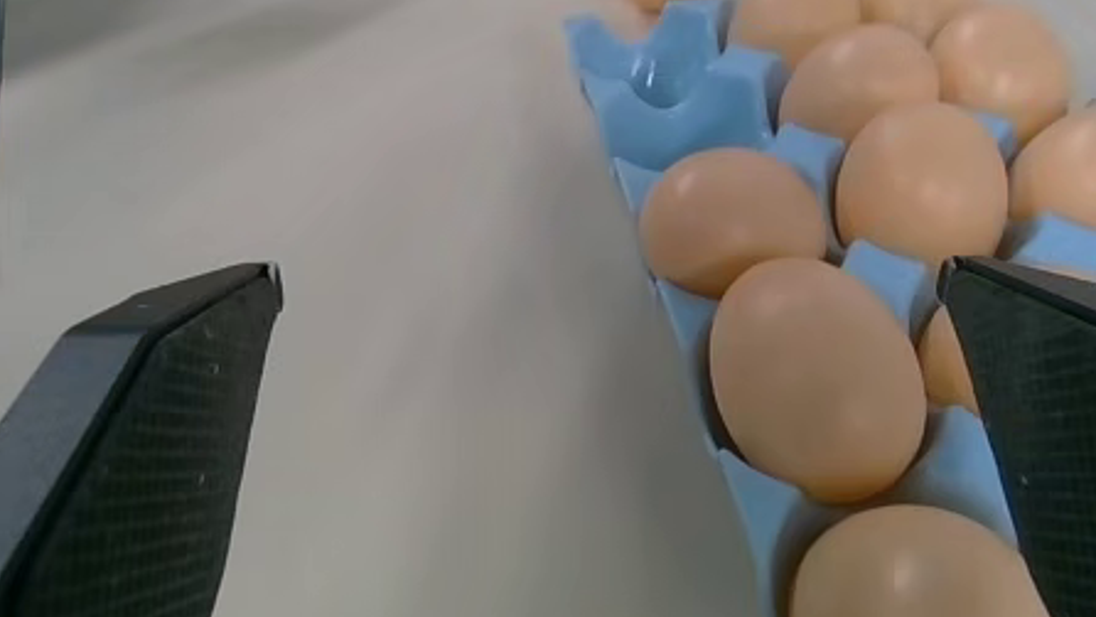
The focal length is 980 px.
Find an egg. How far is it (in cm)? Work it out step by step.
Position in the image: (817, 389)
Opposite edges: (792, 259), (838, 500)
Apparent size = sqrt((838 - 792)^2 + (500 - 259)^2) = 245 px
Actual size: about 5.2 cm
Distance from the camera = focal length * actual size / apparent size = 980 * 5.2 / 245 = 20.8 cm
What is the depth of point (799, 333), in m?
0.202
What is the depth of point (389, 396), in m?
0.243
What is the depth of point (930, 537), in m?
0.173
